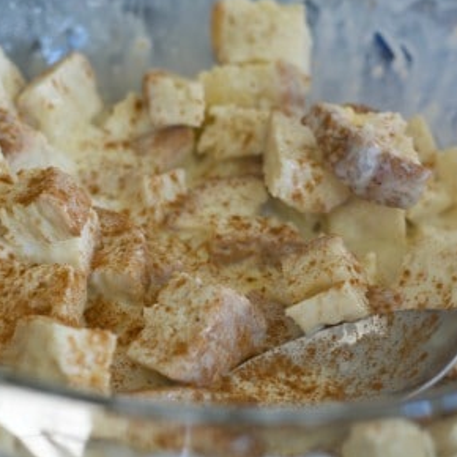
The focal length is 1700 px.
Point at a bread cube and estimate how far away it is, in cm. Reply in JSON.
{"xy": [197, 331], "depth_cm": 40.9}
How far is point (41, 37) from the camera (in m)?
0.528
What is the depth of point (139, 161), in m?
0.494
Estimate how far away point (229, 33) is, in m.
0.524
